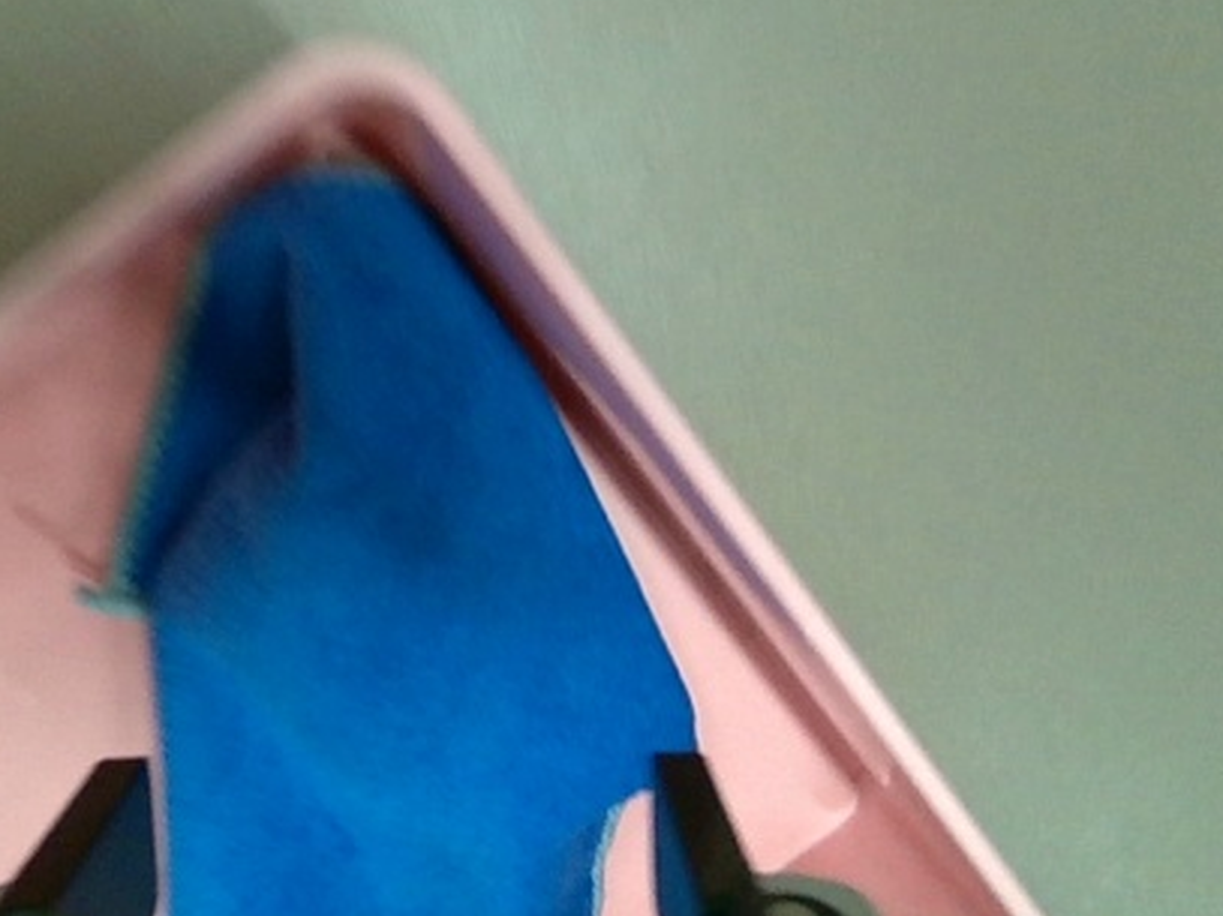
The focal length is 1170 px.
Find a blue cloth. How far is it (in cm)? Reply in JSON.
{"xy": [419, 680], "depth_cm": 23.7}
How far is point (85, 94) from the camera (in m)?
0.220
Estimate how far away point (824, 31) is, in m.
0.236
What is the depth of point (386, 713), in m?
0.238
